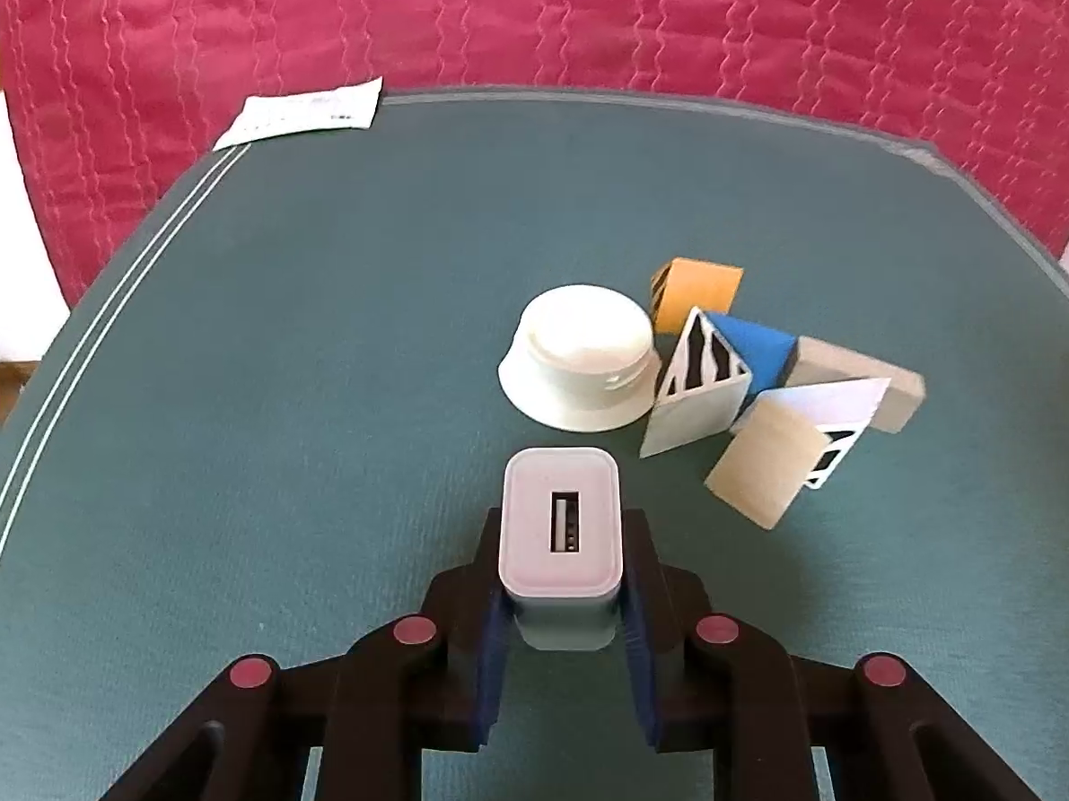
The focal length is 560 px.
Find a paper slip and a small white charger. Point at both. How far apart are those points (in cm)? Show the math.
Paper slip: at (346, 108), depth ~ 41.8 cm
Small white charger: at (560, 541), depth ~ 9.4 cm
Gap in the image plane ~ 33.6 cm
Depth gap = 41.8 - 9.4 = 32.4 cm
Straight-line distance = sqrt(gap in the image plane**2 + depth gap**2) = sqrt(33.6**2 + 32.4**2) = 46.7 cm
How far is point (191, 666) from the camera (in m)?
0.12
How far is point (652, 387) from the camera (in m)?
0.21
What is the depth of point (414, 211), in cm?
30.7
